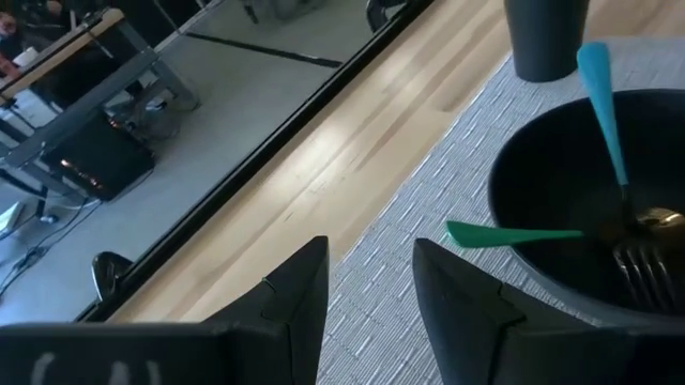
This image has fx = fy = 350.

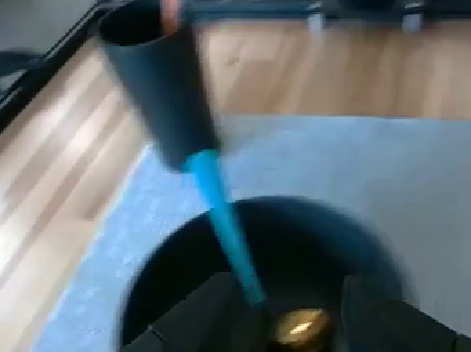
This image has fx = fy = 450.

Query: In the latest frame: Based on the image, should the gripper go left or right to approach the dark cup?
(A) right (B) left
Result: B
